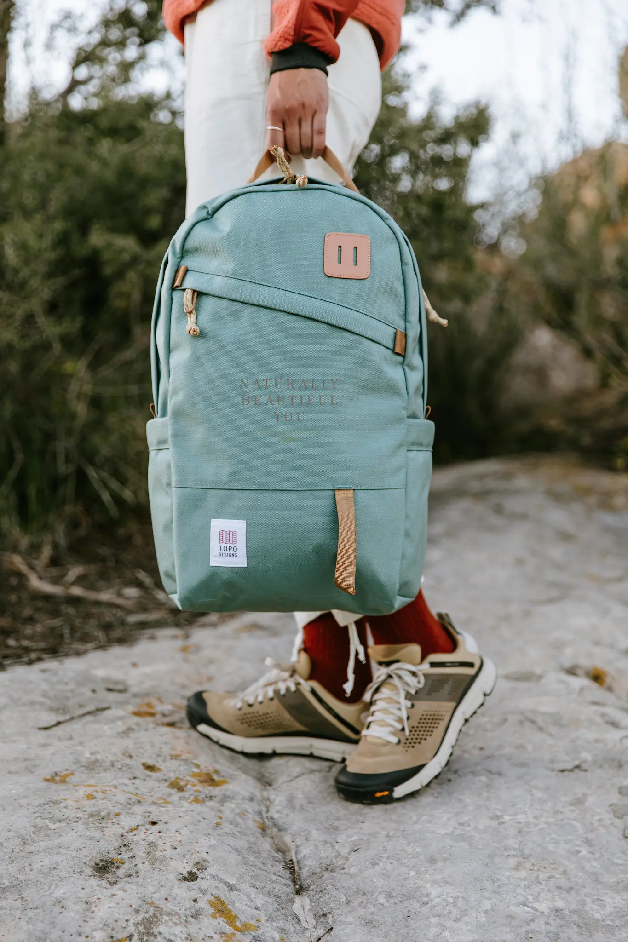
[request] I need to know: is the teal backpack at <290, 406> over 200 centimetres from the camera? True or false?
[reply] false
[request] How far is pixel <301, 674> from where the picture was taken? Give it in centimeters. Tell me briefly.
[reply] Its depth is about 128.1 centimetres.
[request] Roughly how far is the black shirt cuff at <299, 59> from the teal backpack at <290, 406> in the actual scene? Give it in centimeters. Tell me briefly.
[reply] About 36.2 centimetres.
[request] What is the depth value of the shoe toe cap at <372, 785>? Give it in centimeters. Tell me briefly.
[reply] I'd estimate 113.4 centimetres.
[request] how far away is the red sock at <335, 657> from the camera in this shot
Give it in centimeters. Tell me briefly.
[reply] Somewhere near 127.3 centimetres.
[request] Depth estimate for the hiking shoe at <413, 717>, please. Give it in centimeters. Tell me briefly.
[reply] About 119.0 centimetres.
